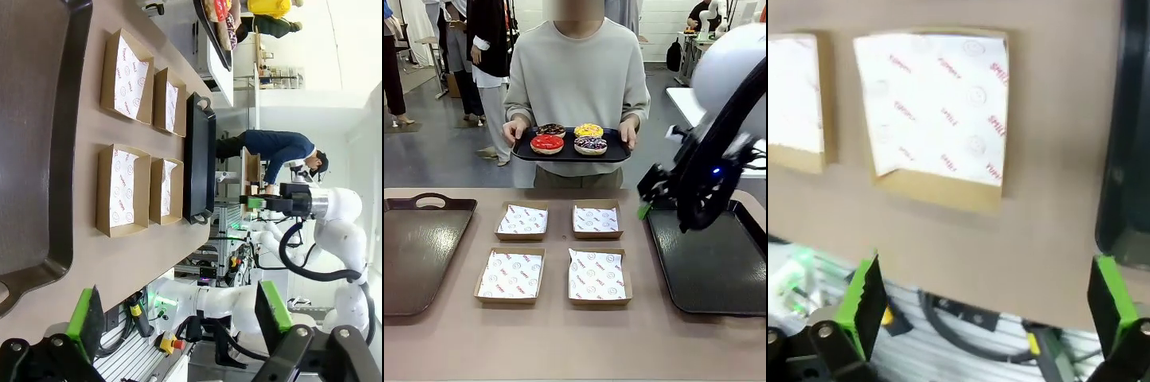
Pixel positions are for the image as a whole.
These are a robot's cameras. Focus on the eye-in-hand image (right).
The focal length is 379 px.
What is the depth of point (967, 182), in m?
0.342
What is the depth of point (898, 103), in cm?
33.3
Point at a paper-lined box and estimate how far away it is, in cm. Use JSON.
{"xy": [940, 116], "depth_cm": 33.0}
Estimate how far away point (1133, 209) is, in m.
0.287
